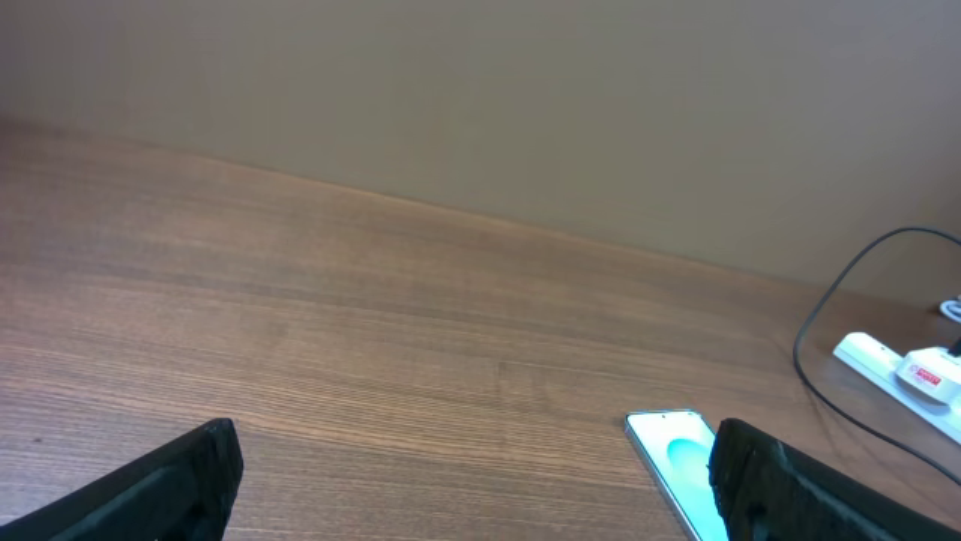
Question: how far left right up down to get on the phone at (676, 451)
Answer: 13.7 centimetres to the right; 19.1 centimetres down

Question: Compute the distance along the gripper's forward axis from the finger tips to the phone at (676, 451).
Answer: around 18.0 centimetres

